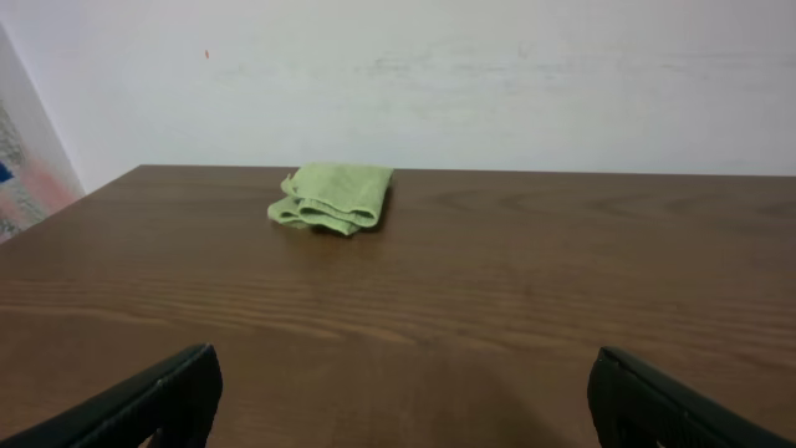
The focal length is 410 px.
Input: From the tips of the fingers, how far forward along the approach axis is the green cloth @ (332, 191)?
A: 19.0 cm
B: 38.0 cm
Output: B
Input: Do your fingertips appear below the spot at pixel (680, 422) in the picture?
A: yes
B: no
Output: B
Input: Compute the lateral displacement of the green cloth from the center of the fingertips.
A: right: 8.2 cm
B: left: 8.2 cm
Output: B
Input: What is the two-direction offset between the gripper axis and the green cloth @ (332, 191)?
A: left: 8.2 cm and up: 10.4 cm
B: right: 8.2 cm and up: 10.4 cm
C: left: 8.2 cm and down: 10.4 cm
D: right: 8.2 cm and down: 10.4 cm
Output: C
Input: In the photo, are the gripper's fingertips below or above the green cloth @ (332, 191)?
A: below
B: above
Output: A
